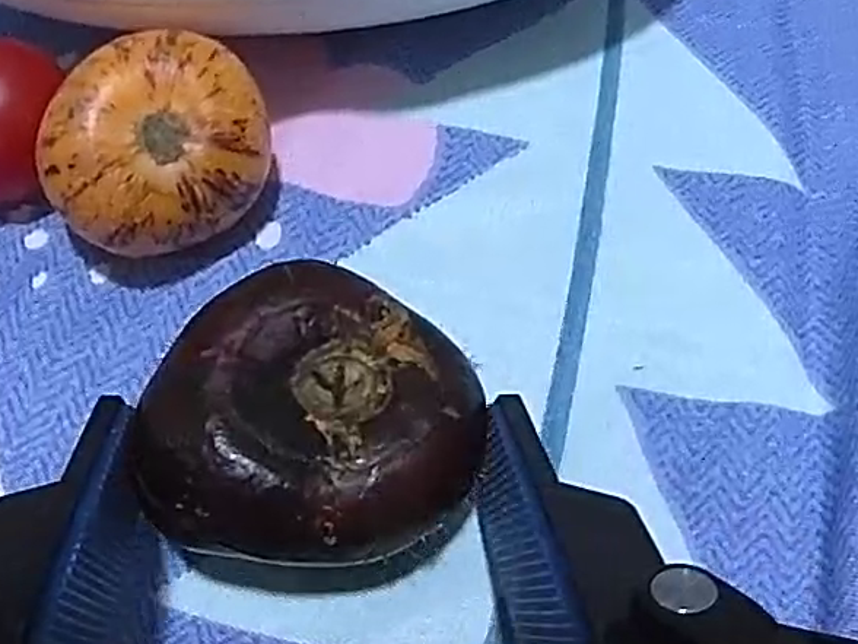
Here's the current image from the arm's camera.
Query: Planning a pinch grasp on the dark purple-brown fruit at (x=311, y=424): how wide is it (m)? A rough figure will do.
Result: Approx. 0.04 m.
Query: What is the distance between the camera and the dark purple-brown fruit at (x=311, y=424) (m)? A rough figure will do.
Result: Approx. 0.11 m.
